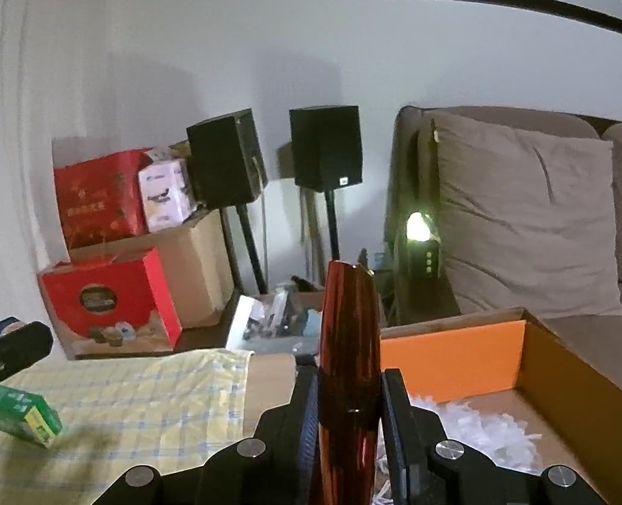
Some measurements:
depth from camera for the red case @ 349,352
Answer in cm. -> about 10.7 centimeters
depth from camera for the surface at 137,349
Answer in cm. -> about 82.5 centimeters
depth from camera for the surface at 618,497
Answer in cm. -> about 18.8 centimeters
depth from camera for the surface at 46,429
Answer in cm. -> about 32.8 centimeters
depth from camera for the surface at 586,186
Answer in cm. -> about 78.4 centimeters
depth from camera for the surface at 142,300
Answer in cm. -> about 78.1 centimeters
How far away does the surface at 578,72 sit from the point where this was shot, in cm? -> about 92.1 centimeters
